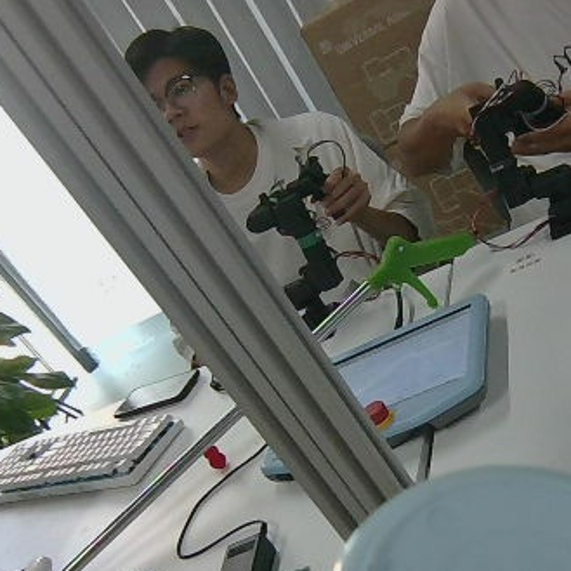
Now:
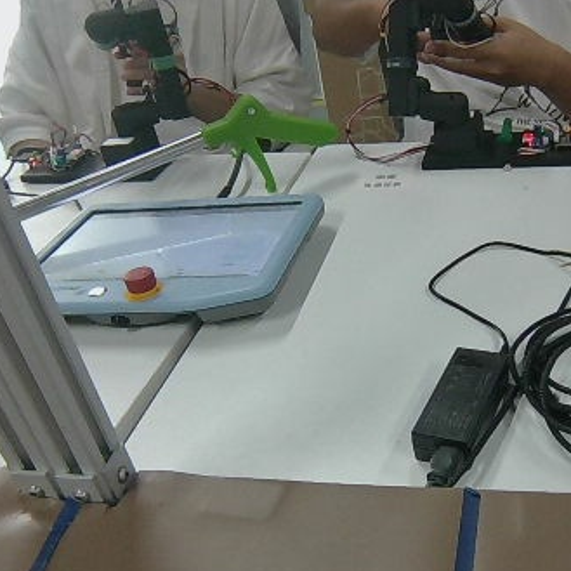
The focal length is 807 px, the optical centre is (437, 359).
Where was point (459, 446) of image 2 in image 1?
out of view
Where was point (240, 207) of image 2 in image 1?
[421, 328]
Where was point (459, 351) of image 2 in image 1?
out of view
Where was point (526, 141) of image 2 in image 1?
out of view
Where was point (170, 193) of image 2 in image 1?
[354, 340]
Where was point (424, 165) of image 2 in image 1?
[553, 236]
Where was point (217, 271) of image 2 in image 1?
[431, 384]
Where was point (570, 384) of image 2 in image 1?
out of view
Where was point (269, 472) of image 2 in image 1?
hidden
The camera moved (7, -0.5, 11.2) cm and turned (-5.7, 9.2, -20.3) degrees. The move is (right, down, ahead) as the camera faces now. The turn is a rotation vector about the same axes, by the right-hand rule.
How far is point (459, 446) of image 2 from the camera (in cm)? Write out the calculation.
In image 1: out of view, so can't triangulate
Depth by eye ≈ 57.6 cm
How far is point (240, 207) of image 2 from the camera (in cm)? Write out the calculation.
In image 1: (421, 328)
Lens distortion: small
With the camera's turn undone = (421, 328) rotated by (5.7, -9.2, 20.3) degrees = (318, 221)
Shift in x = 318 - 240 = 78 px
Pixels from centre = 318 - 437 = -119 px
Depth = (focal length · move right - pixels from centre · move ahead) / shift = (807 · 7 - (-119) · 11.2) / 78 = (5649 - (-1332.8)) / 78 = 6981.8 / 78 = 89.5 cm
